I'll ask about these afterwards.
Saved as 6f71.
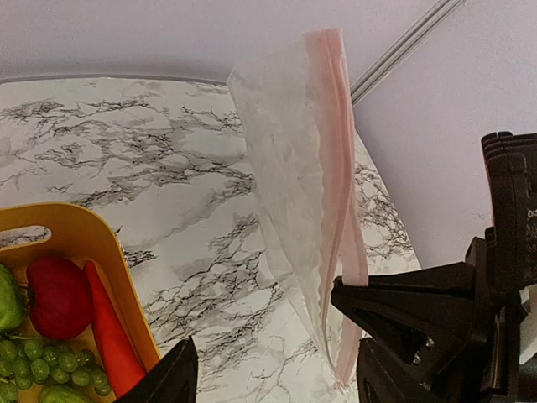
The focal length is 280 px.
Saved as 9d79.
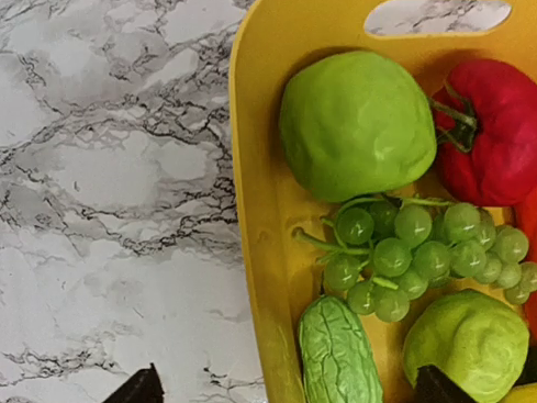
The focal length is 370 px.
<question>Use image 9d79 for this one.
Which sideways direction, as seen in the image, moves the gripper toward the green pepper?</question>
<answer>right</answer>
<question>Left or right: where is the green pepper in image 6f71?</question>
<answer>left</answer>
